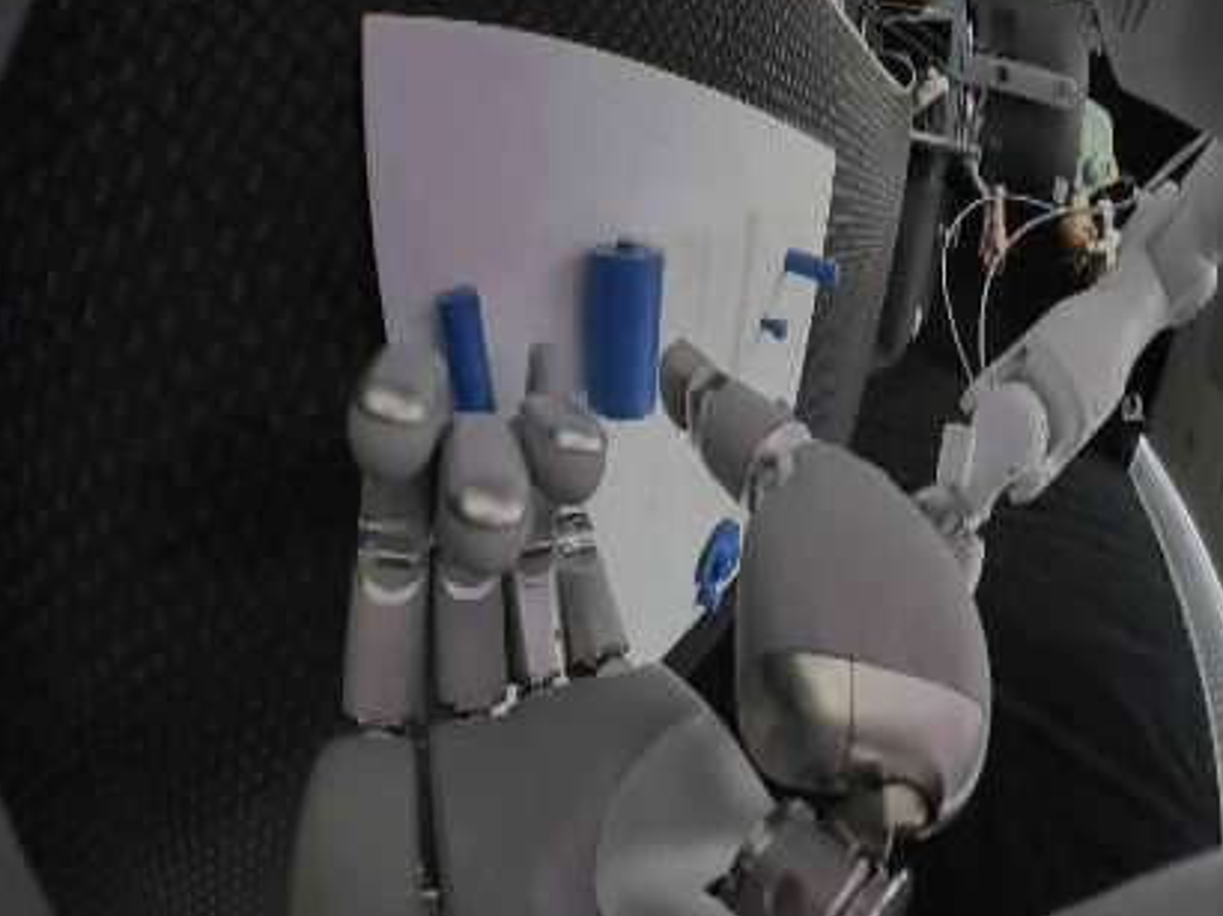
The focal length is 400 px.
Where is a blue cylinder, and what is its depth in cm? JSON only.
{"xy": [621, 281], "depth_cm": 15.5}
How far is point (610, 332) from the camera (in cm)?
16.4
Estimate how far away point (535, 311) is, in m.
0.160
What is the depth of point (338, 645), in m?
0.140
